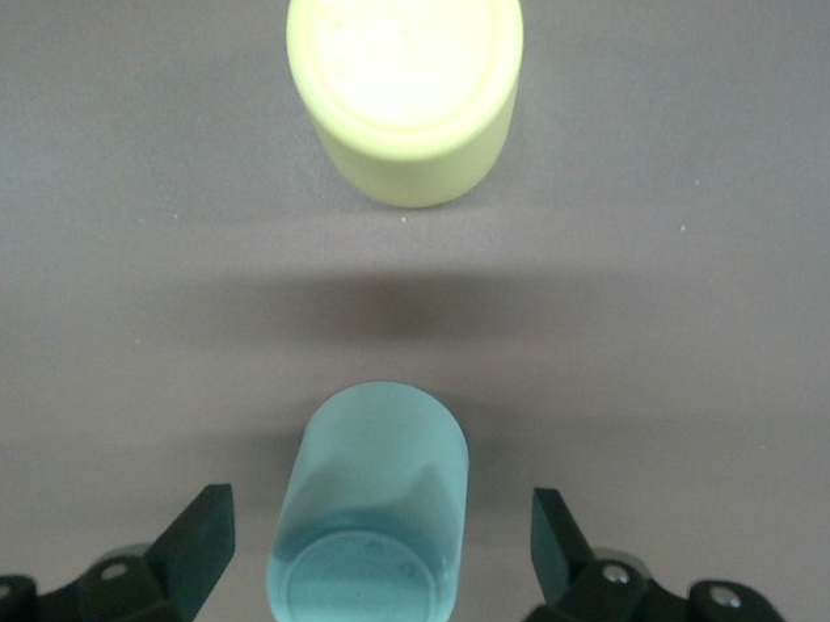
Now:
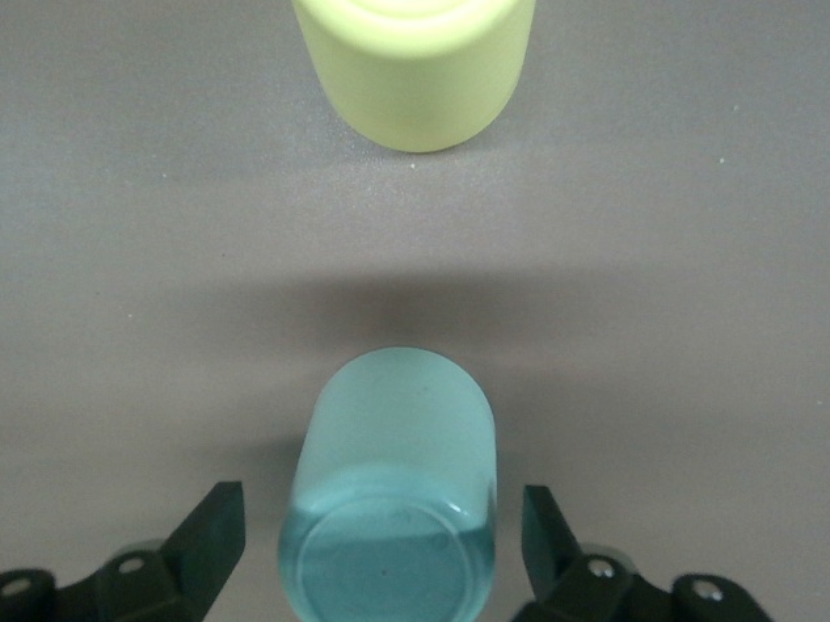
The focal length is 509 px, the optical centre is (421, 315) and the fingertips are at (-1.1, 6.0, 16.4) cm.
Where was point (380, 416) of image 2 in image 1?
[364, 454]
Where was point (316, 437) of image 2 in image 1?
[306, 464]
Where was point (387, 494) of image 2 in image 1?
[365, 528]
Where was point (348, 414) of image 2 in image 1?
[335, 448]
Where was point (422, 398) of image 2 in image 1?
[404, 437]
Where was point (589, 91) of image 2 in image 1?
[565, 160]
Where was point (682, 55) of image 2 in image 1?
[650, 133]
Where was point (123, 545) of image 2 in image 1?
[108, 547]
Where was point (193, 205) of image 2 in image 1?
[201, 244]
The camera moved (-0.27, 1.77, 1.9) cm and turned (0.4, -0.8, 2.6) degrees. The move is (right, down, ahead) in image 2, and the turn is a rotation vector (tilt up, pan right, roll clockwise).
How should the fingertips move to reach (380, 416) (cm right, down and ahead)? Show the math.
In image 1: (364, 454)
Lens distortion: small
Corrected for the turn = (364, 454) rotated by (-0.4, 0.8, -2.6) degrees = (378, 460)
Shift in y = 460 − 416 = 44 px
Pixels from centre = 460 − 315 = 145 px
Depth = (focal length × move down − pixels from centre × move ahead) / shift = (509 × 1.77 − 145 × 1.9) / 44 = (900.93 − 275.5) / 44 = 625.43 / 44 = 14.2 cm
Right of the camera = (x − centre x) × depth / focal length = (380 − 421) × 14.2 / 509 = -1.1 cm
Down from the camera = (y − centre y) × depth / focal length = (416 − 315) × 14.2 / 509 = 2.8 cm
From the fingertips = (right, down, depth) − fingertips = (-1.1, 2.8, 14.2) − (-1.1, 6.0, 16.4) = (0.0, -3.2, -2.2) cm
Between the fingers? no
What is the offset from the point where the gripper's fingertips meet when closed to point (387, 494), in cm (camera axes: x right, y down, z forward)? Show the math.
In image 1: (365, 528)
Lens distortion: small
Corrected for the turn = (365, 528) rotated by (-0.4, 0.8, -2.6) degrees = (382, 534)
Shift in y = 534 − 494 = 40 px
Pixels from centre = 534 − 315 = 219 px
Depth = (focal length × move down − pixels from centre × move ahead) / shift = (509 × 1.77 − 219 × 1.9) / 40 = (900.93 − 416.1) / 40 = 484.83 / 40 = 12.1 cm
Right of the camera = (x − centre x) × depth / focal length = (387 − 421) × 12.1 / 509 = -0.8 cm
Down from the camera = (y − centre y) × depth / focal length = (494 − 315) × 12.1 / 509 = 4.3 cm
From the fingertips = (right, down, depth) − fingertips = (-0.8, 4.3, 12.1) − (-1.1, 6.0, 16.4) = (0.3, -1.7, -4.3) cm
Between the fingers? no
